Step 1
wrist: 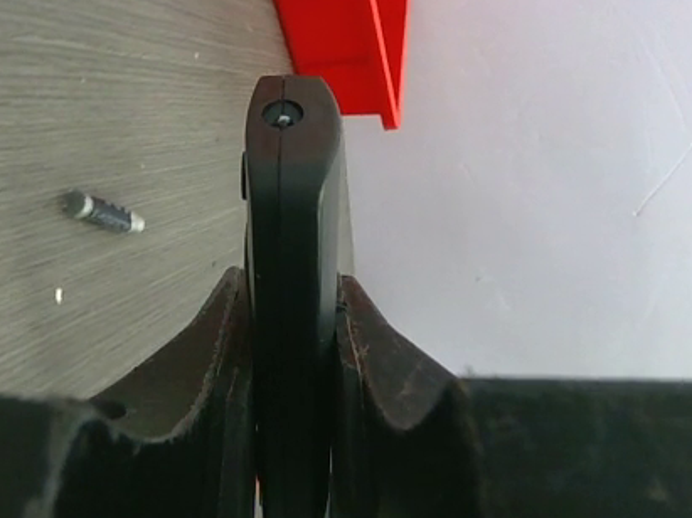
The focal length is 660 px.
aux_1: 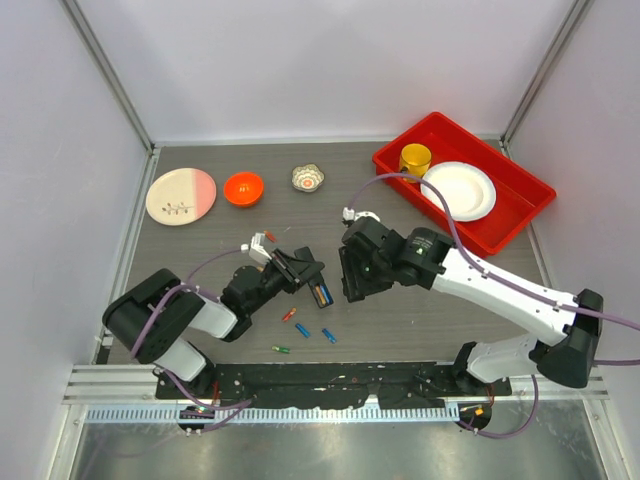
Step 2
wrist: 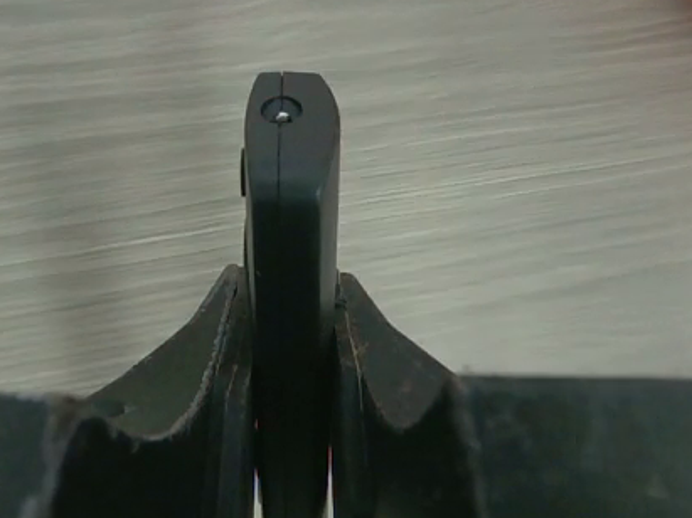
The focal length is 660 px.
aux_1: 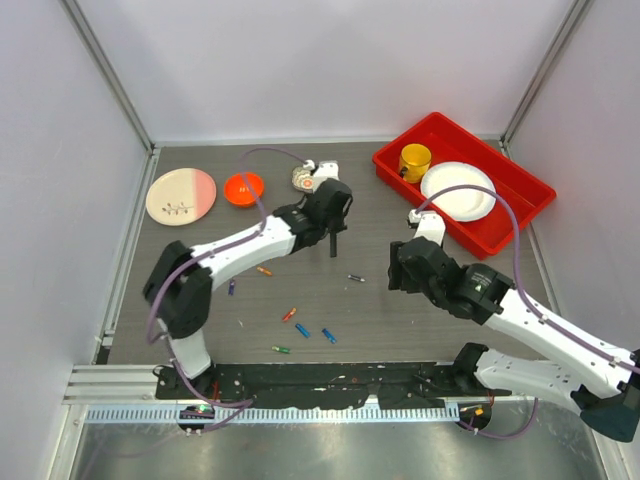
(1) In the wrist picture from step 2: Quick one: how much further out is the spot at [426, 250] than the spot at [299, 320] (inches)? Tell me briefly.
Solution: 8.2 inches, approximately.
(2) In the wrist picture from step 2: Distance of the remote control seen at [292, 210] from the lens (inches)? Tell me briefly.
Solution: Roughly 3.5 inches.
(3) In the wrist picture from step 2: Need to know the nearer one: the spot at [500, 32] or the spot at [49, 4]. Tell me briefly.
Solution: Going with the spot at [49, 4].
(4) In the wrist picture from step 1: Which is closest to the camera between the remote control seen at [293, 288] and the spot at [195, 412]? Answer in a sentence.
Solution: The spot at [195, 412] is the nearer one.
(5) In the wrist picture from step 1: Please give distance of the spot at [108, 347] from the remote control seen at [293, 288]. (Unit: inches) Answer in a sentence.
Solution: That's roughly 7.6 inches.
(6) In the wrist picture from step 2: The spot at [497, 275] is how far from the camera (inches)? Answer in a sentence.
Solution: It's about 12.5 inches away.
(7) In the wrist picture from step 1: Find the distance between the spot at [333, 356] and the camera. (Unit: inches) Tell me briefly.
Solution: 3.9 inches or so.
